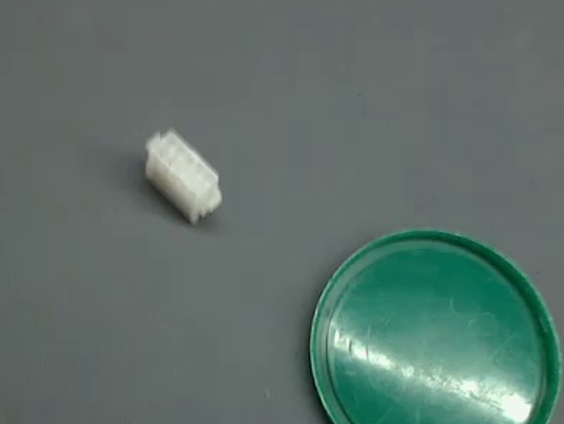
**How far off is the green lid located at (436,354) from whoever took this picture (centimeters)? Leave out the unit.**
29.3

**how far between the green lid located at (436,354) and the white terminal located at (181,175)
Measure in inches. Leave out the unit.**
4.1

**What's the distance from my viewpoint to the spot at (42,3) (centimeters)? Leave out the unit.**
32.3

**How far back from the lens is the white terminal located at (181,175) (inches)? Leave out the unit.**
11.1

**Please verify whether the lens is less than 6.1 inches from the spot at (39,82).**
No

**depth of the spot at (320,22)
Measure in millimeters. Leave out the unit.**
336

